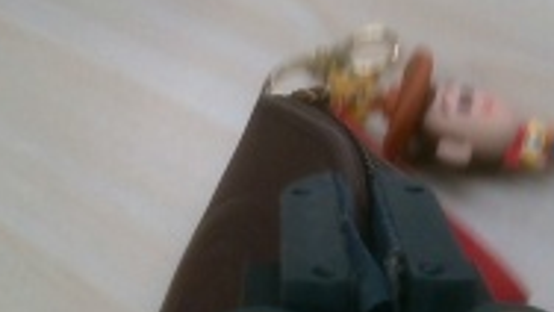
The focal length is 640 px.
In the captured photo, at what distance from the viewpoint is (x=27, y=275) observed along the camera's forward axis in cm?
25.3

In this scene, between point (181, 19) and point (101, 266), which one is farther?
point (181, 19)

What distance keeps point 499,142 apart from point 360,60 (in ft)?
0.196

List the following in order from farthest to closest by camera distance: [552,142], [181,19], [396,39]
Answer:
1. [181,19]
2. [396,39]
3. [552,142]

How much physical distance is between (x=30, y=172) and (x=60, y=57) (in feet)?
0.183

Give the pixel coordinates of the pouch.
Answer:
[222,251]

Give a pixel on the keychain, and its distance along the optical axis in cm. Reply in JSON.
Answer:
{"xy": [461, 125], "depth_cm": 22.0}

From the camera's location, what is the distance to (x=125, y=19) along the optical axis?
29.2 centimetres

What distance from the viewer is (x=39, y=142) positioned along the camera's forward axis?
27.7 cm

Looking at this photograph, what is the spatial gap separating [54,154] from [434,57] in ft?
0.527

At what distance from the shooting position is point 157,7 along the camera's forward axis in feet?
0.950

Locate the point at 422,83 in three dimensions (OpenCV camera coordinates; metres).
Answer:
(0.051, -0.025, 0.226)

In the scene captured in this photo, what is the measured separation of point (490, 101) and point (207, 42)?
0.391 feet

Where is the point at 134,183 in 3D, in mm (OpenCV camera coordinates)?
(-57, 11, 256)

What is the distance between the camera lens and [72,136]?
274mm

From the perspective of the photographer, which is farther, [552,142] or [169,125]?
[169,125]

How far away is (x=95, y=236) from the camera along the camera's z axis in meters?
0.251

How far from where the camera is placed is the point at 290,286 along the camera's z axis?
0.077 m

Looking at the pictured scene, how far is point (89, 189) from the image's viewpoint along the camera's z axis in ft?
0.855
